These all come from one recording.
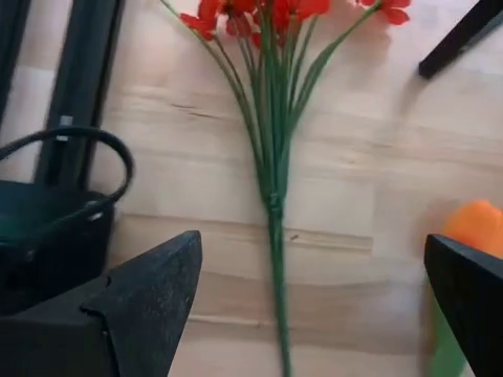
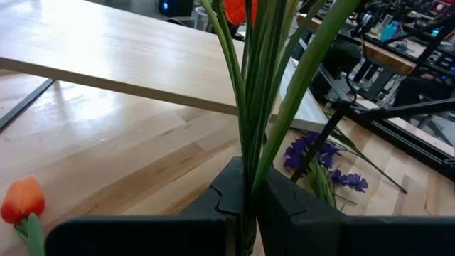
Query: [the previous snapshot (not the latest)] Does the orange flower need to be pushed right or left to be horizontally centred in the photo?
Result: left
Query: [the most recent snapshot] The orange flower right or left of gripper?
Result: left
